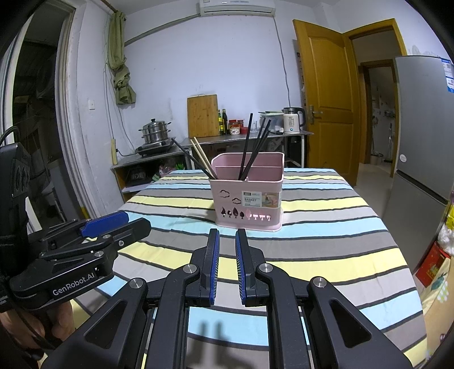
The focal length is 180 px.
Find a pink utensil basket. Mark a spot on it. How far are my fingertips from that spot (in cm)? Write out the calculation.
Where the fingertips would meet: at (227, 238), depth ≈ 12.9 cm
Pink utensil basket: at (249, 204), depth ≈ 33.7 cm
Ahead = object depth - fingertip depth = 33.7 - 12.9 = 20.8 cm
Right of the fingertips ≈ 4.6 cm
Down from the fingertips ≈ -1.0 cm
Total distance = √(ahead² + right² + down²) = √(20.8² + 4.6² + (-1.0)²) = 21.3 cm
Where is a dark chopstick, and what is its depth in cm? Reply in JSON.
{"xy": [241, 171], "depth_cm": 33.5}
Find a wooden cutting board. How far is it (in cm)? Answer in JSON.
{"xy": [202, 108], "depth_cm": 160.8}
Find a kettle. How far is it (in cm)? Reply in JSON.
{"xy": [290, 113], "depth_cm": 133.8}
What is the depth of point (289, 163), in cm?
176.1
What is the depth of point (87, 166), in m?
1.014
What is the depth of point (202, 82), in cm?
153.8
